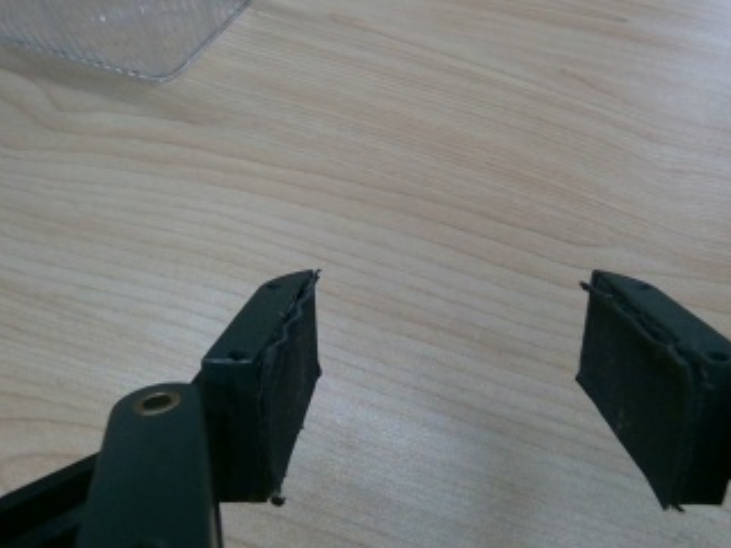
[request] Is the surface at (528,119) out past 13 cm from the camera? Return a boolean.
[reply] True
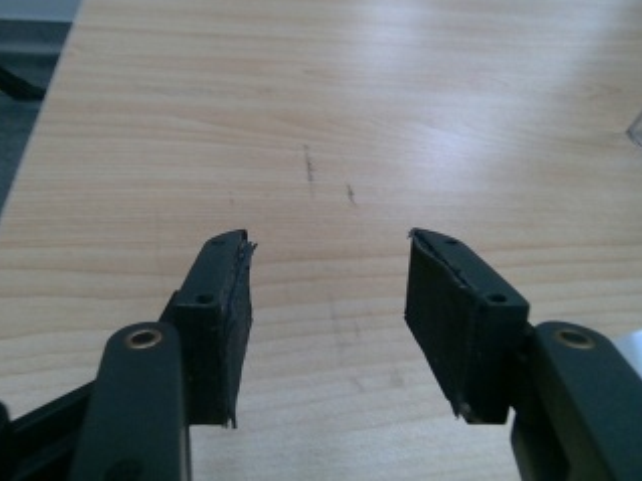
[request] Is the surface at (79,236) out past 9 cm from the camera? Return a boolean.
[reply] True
